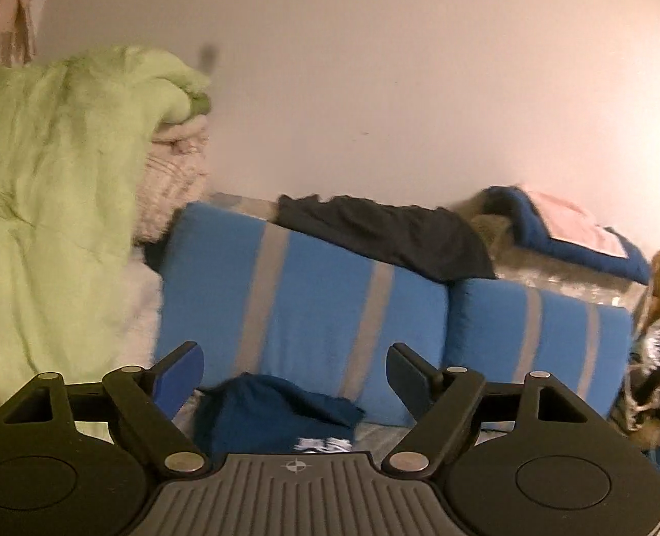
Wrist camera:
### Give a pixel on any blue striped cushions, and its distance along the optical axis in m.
[309, 300], 0.666 metres

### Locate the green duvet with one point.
[8, 228]

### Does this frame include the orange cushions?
No

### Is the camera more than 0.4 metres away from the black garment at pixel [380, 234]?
Yes

